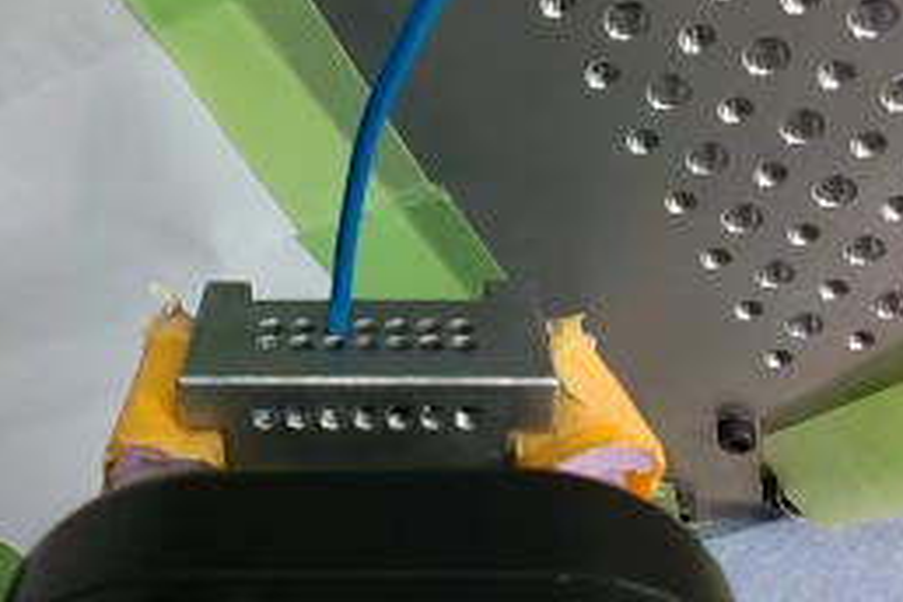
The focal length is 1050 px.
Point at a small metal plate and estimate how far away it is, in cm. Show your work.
Pixel: (372, 365)
Opposite edges: (183, 376), (554, 376)
Apparent size = 554 - 183 = 371 px
True size ~ 3.9 cm
Distance = focal length * true size / apparent size = 1050 * 3.9 / 371 = 11.0 cm
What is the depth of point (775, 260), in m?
0.249
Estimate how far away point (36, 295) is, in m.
0.323
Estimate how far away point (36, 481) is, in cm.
40.6
